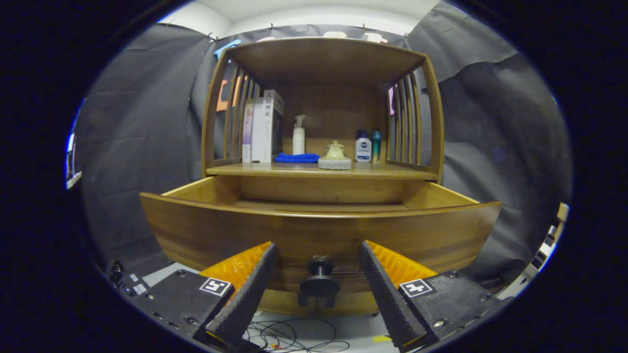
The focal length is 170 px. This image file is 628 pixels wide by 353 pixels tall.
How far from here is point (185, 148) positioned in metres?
0.930

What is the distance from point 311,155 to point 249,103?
0.296 metres

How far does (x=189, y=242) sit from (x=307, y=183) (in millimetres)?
363

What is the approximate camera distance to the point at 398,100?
1.656ft

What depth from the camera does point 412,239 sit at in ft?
0.469

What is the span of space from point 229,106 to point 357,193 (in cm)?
47.3

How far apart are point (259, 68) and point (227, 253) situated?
1.977ft

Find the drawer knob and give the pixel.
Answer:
(320,279)

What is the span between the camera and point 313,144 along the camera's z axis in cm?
66.9

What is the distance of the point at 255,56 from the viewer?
1.194ft

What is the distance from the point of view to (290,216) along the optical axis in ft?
0.475

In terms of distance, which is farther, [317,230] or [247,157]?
[247,157]

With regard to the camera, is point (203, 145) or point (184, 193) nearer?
point (184, 193)

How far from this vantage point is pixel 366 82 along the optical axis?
1.805 ft

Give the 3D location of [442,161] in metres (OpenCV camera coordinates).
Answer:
(0.292, -0.041, 0.308)

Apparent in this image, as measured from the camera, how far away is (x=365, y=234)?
0.472 feet

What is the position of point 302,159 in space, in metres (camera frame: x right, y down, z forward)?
(-0.037, -0.059, 0.524)

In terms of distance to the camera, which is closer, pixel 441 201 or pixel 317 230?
pixel 317 230
